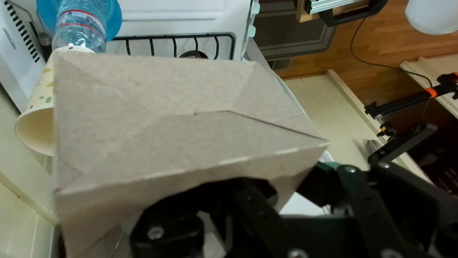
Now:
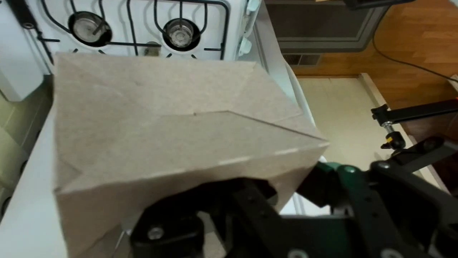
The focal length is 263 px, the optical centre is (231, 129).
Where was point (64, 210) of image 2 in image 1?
on the gripper
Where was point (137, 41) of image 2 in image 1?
hidden
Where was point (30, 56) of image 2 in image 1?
hidden
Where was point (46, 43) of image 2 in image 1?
hidden
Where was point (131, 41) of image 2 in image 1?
hidden
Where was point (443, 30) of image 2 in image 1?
[390, 24]
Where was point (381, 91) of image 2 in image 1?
[347, 84]
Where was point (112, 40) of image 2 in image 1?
hidden
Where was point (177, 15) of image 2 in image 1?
[192, 49]
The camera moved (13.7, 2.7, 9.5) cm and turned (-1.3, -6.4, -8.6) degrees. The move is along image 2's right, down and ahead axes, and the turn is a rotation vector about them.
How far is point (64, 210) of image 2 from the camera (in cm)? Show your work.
In image 1: it moves with the camera, so can't triangulate
Depth ≈ 8.7 cm
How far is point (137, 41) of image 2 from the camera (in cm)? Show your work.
In image 1: hidden, so can't triangulate
Depth ≈ 65.8 cm
